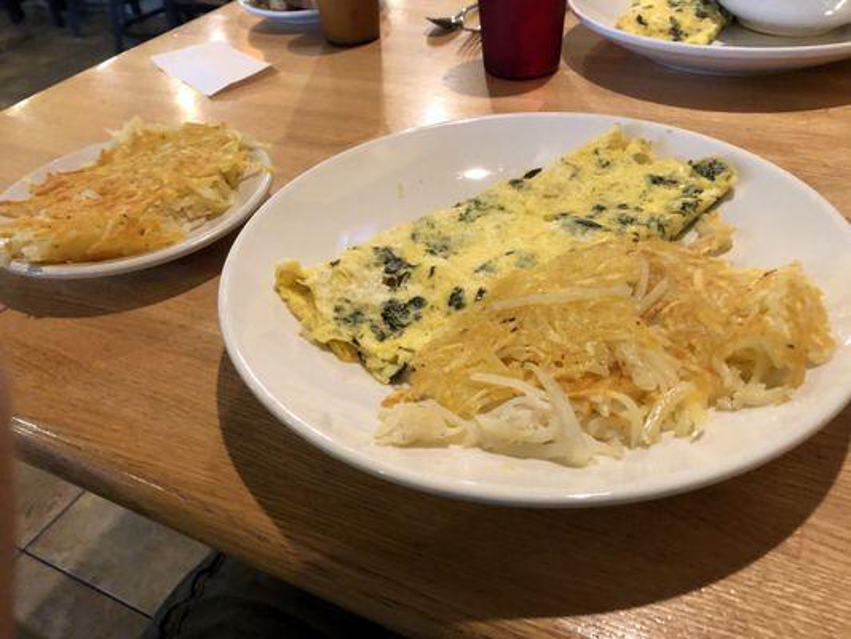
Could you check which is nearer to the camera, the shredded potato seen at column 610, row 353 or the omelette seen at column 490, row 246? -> shredded potato
